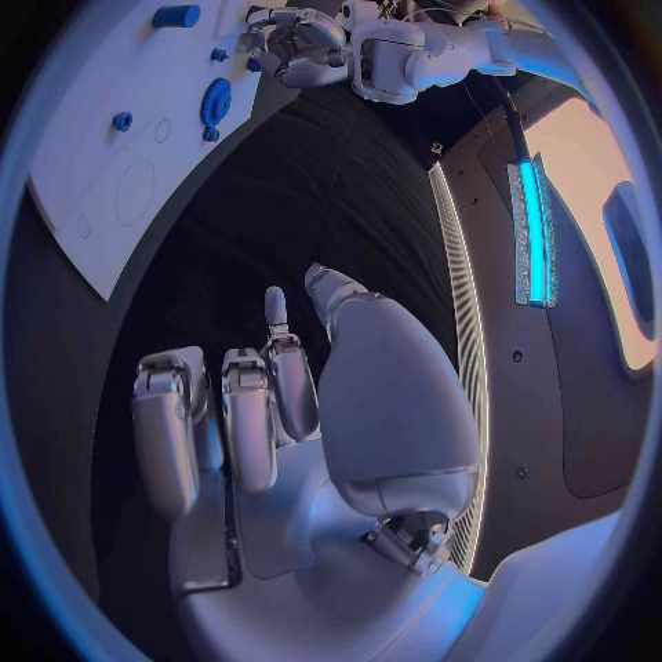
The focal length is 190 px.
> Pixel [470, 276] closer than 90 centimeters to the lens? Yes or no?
no
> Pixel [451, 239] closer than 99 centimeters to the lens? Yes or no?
no
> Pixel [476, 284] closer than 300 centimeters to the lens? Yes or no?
yes
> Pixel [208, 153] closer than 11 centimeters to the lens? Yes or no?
no
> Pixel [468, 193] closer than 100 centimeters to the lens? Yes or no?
no
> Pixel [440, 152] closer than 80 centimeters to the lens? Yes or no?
no
